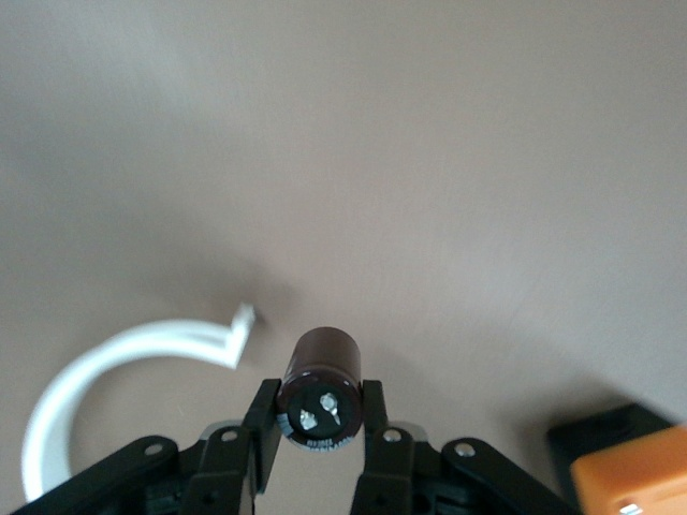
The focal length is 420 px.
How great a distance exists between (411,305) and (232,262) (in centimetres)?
10.7

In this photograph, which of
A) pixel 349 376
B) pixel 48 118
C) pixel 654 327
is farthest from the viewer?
pixel 654 327

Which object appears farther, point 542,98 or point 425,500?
point 542,98

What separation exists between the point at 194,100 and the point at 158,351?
143mm

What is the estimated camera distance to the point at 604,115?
23.6 cm

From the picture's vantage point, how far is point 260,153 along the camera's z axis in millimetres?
231

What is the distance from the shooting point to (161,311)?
0.782 feet

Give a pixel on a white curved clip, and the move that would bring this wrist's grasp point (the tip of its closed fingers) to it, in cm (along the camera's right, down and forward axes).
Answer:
[101, 358], offset (-11.8, -1.2, 5.2)

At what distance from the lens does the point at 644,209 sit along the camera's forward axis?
244 mm

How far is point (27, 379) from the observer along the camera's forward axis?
0.240m

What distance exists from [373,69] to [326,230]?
9.2 centimetres

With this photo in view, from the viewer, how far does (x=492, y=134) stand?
0.235 meters

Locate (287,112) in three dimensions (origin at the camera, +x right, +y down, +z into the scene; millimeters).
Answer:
(-33, -83, 229)

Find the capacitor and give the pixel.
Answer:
[322, 392]

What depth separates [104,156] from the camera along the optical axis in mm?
227

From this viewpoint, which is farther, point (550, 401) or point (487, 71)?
point (550, 401)

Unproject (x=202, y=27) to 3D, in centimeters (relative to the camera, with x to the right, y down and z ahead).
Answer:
(-7.8, -12.6, 22.2)

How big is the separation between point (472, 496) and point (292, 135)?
7.55 inches

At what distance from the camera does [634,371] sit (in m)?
0.257
